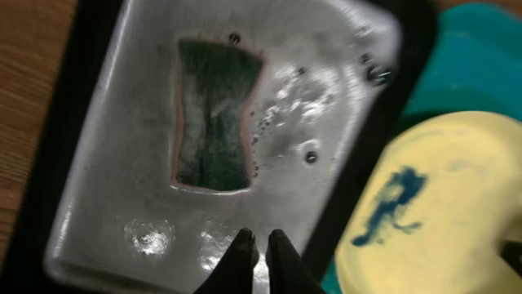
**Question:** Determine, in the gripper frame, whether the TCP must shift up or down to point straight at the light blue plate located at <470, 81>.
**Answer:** up

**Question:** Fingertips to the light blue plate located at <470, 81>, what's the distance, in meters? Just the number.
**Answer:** 0.209

